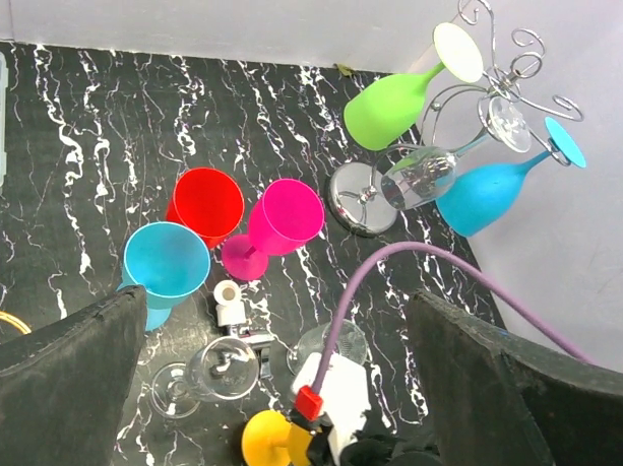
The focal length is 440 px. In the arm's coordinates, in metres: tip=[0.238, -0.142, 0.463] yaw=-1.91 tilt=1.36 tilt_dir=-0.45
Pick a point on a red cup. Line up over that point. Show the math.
Red cup: at (207, 201)
Spot straight below the gripper: (113, 412)
Offset right in the image ≈ 0.059 m
Offset up in the image ≈ 0.235 m
Image right, in the arm's axes = (cos(yaw), sin(yaw)) = (cos(-1.91), sin(-1.91)) = (-0.333, -0.943)
Image up, in the arm's axes = (-sin(yaw), cos(yaw)) = (0.943, -0.333)
Move = offset right × image right + offset up × image up = 0.059 × (-0.333, -0.943) + 0.235 × (0.943, -0.333) = (0.202, -0.134) m
Target = tip + move = (0.238, -0.142) + (0.202, -0.134) = (0.440, -0.276) m
Length of the move = √(0.202² + (-0.134)²) = 0.242 m
Lined up already (within 0.02 m)? 0.242 ≥ 0.02, so no
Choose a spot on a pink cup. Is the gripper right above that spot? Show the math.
Pink cup: at (288, 215)
Spot straight below the gripper: (113, 412)
Offset right in the image ≈ 0.167 m
Offset up in the image ≈ 0.241 m
Image right, in the arm's axes = (cos(yaw), sin(yaw)) = (cos(-1.91), sin(-1.91)) = (-0.333, -0.943)
Image up, in the arm's axes = (-sin(yaw), cos(yaw)) = (0.943, -0.333)
Move = offset right × image right + offset up × image up = 0.167 × (-0.333, -0.943) + 0.241 × (0.943, -0.333) = (0.172, -0.238) m
Target = tip + move = (0.238, -0.142) + (0.172, -0.238) = (0.410, -0.380) m
Length of the move = √(0.172² + (-0.238)²) = 0.294 m
Lined up (within 0.02 m)? 0.294 ≥ 0.02, so no
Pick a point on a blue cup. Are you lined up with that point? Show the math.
Blue cup: at (165, 257)
Spot straight below the gripper: (113, 412)
Offset right in the image ≈ 0.018 m
Offset up in the image ≈ 0.156 m
Image right, in the arm's axes = (cos(yaw), sin(yaw)) = (cos(-1.91), sin(-1.91)) = (-0.333, -0.943)
Image up, in the arm's axes = (-sin(yaw), cos(yaw)) = (0.943, -0.333)
Move = offset right × image right + offset up × image up = 0.018 × (-0.333, -0.943) + 0.156 × (0.943, -0.333) = (0.141, -0.069) m
Target = tip + move = (0.238, -0.142) + (0.141, -0.069) = (0.379, -0.211) m
Length of the move = √(0.141² + (-0.069)²) = 0.157 m
Lined up (within 0.02 m)? 0.157 ≥ 0.02, so no
